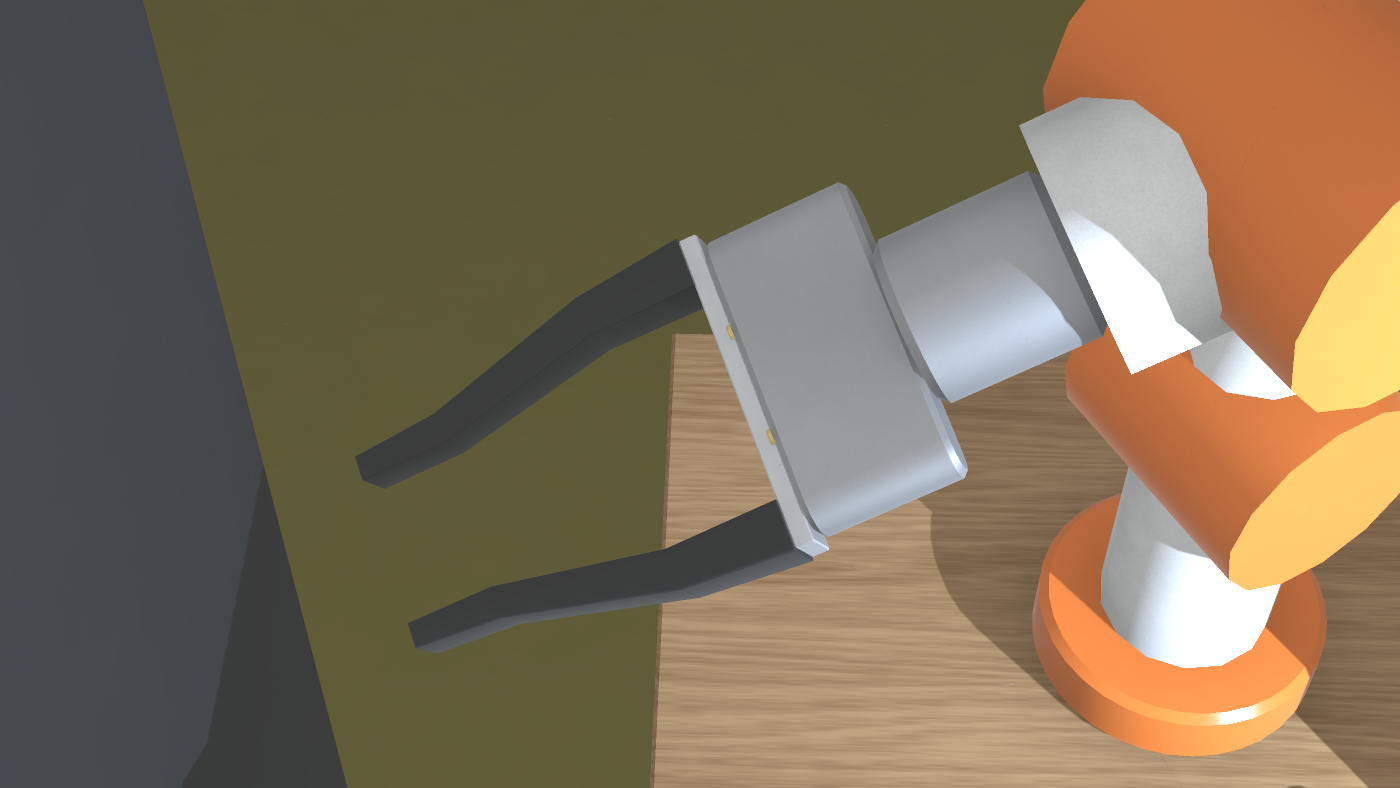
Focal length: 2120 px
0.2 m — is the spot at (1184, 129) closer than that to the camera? no
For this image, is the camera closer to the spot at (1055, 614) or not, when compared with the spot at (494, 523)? yes
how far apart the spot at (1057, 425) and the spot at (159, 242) That's roughly 0.462 m.
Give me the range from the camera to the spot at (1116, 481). Looks like 1.078 m.
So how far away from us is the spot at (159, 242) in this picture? The spot at (159, 242) sits about 1.025 m away.
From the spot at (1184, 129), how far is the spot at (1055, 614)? ~0.460 m
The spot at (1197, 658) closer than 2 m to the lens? yes
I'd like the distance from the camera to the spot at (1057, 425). I'd estimate 1.101 m.
